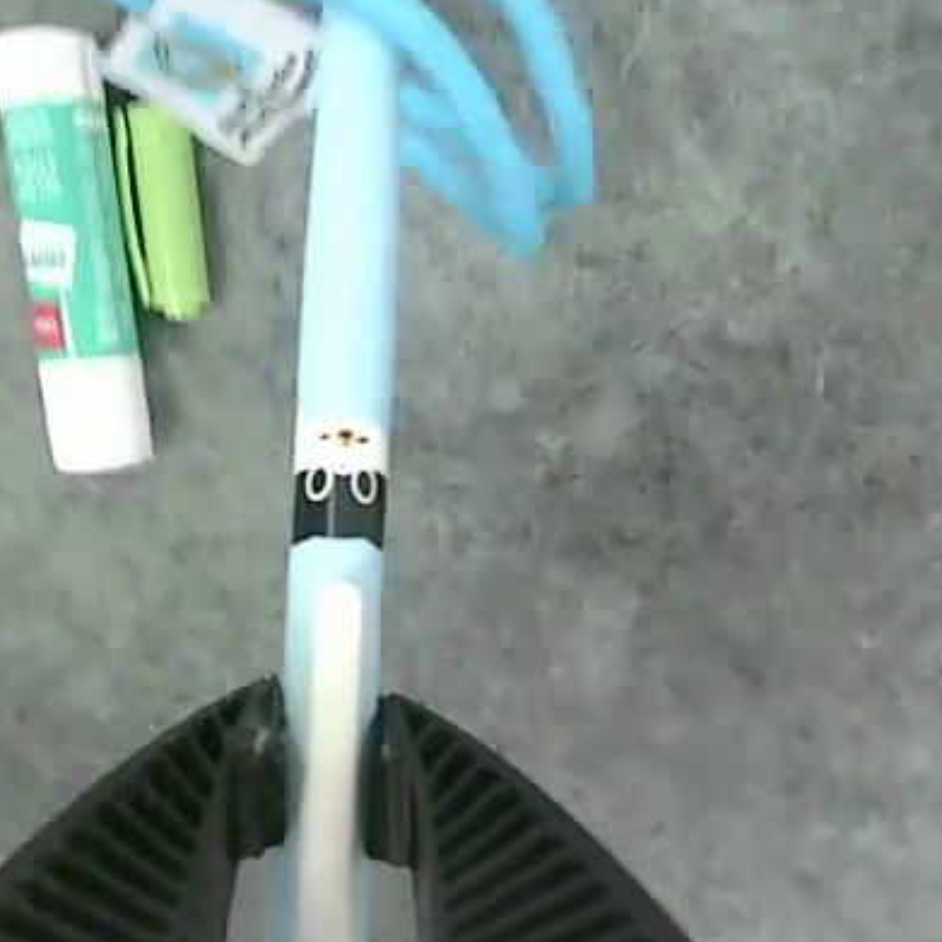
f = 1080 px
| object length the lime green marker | 42 mm |
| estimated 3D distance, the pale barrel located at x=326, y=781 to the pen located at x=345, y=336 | 56 mm |
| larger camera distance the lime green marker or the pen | The lime green marker |
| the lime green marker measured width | 16 mm |
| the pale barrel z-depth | 133 mm |
